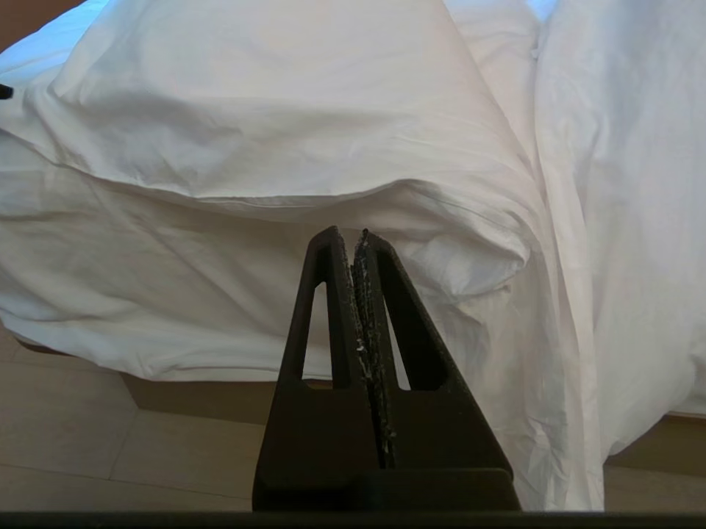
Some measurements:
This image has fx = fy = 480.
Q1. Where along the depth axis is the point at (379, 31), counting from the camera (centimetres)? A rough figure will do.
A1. around 38 centimetres

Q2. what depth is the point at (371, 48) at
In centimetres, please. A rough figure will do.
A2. around 37 centimetres

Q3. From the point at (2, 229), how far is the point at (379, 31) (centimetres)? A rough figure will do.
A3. around 46 centimetres

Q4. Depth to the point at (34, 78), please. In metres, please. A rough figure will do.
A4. around 0.47 metres

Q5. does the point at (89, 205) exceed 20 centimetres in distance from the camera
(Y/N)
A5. Y

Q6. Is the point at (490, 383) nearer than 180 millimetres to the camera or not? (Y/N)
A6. N

